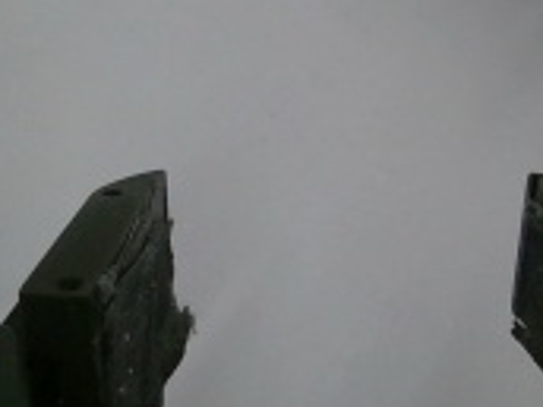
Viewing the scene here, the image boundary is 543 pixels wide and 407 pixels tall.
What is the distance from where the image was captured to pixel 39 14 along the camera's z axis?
0.20 metres

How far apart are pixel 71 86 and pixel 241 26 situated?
59 mm

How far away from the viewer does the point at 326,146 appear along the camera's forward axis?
20.5 centimetres

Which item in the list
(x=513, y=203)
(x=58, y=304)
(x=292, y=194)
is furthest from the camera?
(x=513, y=203)

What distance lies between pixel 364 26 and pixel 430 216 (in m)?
0.07

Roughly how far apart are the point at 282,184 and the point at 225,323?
0.04 meters

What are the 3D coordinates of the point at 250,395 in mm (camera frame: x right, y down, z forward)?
(-5, 46, 163)

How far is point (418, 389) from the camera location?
176 mm

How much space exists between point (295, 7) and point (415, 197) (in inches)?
3.01

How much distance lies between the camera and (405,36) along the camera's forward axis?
0.24 metres

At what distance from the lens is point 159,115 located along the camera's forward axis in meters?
0.19

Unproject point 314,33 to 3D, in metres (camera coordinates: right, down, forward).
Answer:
(0.014, -0.056, 0.226)

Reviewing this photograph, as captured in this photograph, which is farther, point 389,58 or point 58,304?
point 389,58

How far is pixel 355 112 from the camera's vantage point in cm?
21.4

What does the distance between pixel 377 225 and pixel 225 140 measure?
0.05 metres

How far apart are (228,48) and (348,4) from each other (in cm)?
5.1

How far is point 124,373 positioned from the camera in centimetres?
8.0

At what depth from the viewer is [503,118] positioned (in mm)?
231

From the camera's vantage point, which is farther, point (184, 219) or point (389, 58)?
point (389, 58)

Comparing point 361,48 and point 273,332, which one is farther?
point 361,48

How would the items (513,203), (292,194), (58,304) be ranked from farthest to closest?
(513,203)
(292,194)
(58,304)

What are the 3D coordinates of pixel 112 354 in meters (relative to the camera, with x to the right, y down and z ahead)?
(-0.018, 0.017, 0.076)

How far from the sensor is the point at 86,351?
0.07 meters
